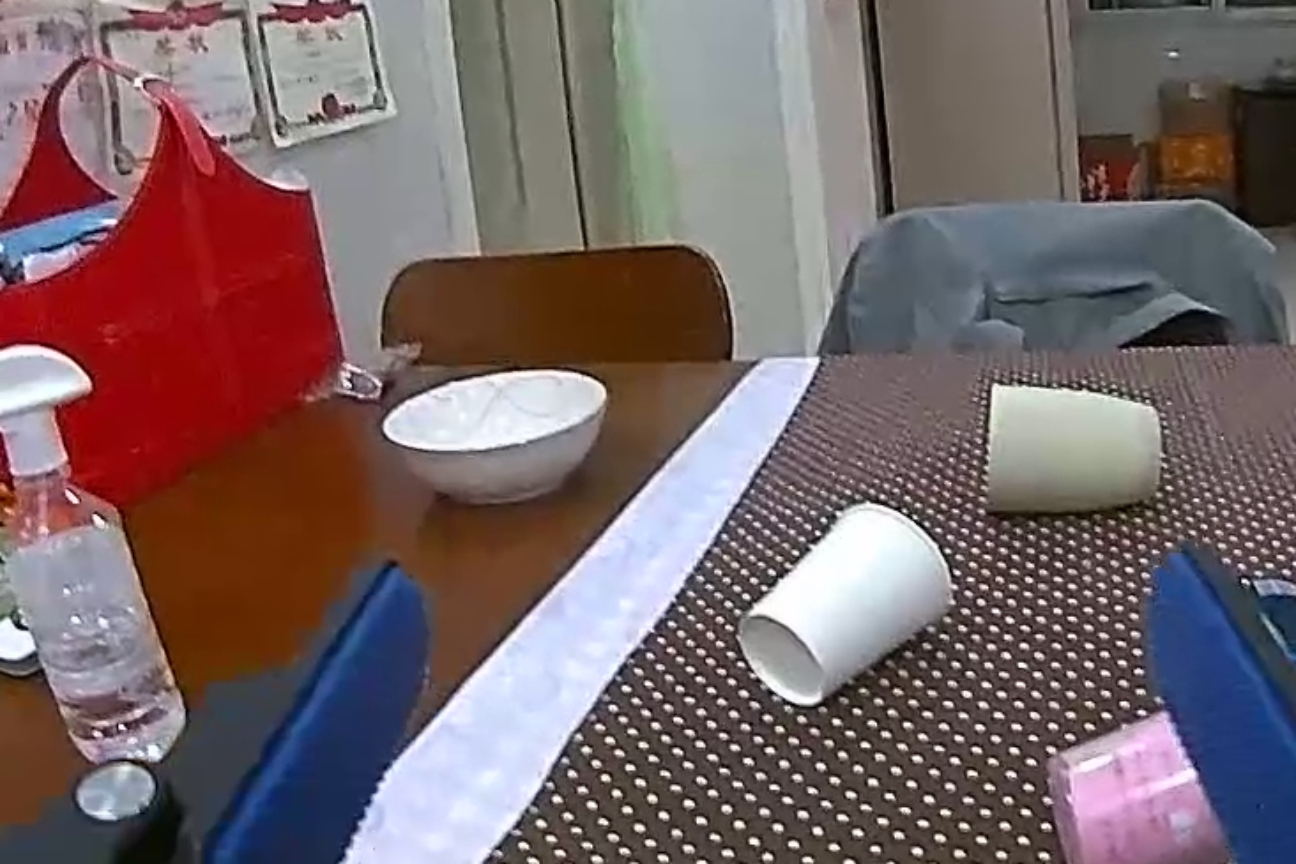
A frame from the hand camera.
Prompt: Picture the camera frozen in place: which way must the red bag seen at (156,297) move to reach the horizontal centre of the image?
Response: Right

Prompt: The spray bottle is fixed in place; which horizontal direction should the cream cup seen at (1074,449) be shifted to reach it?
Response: Left

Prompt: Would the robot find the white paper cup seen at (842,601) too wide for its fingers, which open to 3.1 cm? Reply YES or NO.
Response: YES

